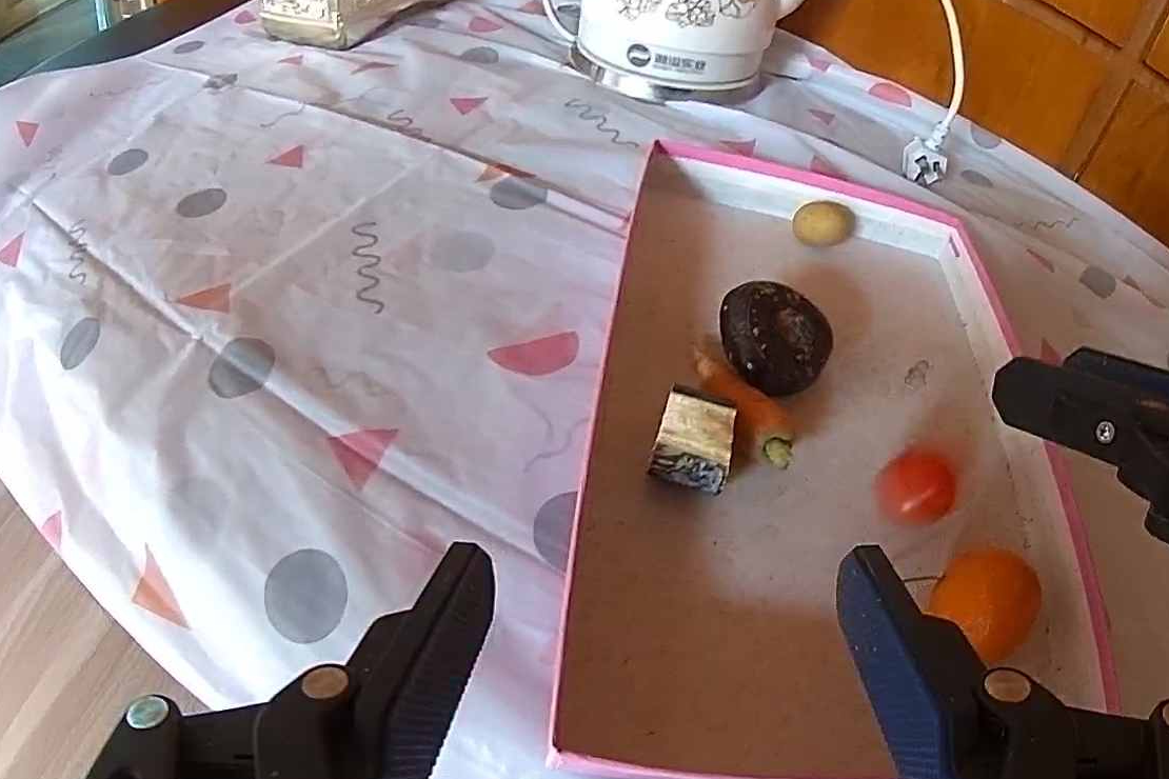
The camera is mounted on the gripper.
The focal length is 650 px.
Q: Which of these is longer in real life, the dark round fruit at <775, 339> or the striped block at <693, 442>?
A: The dark round fruit
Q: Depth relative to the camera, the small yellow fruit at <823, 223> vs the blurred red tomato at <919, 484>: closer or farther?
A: Farther
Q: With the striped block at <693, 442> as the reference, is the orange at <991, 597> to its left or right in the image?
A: Right
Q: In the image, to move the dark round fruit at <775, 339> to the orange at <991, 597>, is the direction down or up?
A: Down
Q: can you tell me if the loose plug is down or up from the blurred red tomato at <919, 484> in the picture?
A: Up
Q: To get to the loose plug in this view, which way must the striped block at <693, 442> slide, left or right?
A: Right
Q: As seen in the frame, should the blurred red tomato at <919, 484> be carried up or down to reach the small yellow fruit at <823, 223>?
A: Up
